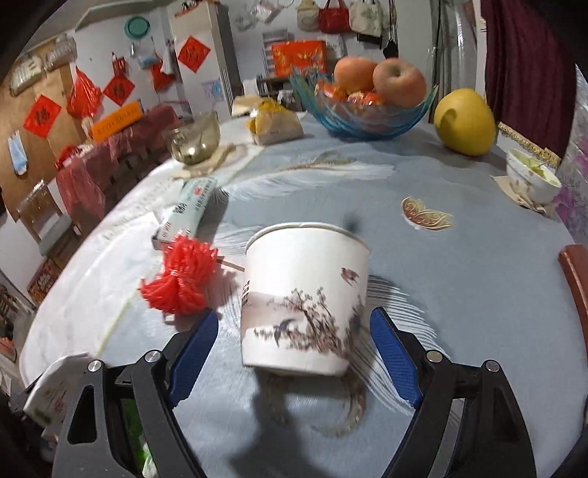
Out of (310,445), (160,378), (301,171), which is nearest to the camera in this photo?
(160,378)

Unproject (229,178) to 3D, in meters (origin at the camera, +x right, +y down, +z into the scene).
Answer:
(-0.092, -0.100, 0.288)

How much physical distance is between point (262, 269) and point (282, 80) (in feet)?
6.580

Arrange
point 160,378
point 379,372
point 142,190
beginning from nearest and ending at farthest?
1. point 160,378
2. point 379,372
3. point 142,190

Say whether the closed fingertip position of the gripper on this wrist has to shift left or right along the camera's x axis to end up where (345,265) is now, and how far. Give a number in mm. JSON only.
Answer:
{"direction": "right", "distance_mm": 26}

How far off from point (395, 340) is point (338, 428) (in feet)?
0.205

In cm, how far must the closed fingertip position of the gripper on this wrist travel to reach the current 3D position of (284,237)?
4.5

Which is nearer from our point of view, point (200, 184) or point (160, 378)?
point (160, 378)

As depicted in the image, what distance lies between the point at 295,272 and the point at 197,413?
107mm

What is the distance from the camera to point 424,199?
0.703 ft

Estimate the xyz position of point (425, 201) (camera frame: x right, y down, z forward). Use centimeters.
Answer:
(14.0, -5.4, 21.2)

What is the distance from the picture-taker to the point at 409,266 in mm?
160

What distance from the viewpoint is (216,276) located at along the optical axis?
0.174 meters

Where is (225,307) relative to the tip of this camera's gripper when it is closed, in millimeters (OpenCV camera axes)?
(-52, 4, 25)

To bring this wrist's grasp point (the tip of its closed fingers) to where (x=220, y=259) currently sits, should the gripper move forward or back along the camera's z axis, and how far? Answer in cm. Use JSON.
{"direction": "forward", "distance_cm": 5.7}

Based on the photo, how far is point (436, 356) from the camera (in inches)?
2.64

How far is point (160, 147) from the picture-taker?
135.3cm

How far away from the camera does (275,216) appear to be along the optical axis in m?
0.217

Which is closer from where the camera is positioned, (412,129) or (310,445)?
(310,445)

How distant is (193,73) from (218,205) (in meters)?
2.403

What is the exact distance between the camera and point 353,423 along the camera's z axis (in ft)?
0.307

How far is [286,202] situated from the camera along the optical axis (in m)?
0.230

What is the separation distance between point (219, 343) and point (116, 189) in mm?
1444

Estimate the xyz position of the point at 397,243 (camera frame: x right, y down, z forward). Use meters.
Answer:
(0.085, -0.006, 0.177)

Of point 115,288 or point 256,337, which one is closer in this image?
point 256,337

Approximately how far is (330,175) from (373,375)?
0.219m

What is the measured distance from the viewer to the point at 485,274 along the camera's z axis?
14.2 centimetres
